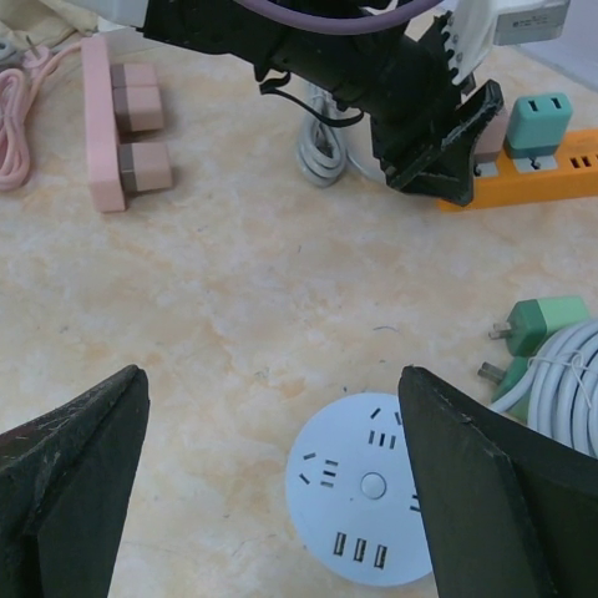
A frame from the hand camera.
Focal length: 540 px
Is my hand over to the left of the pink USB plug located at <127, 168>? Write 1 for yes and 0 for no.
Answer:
0
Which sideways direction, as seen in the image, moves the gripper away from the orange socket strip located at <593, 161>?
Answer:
Left.
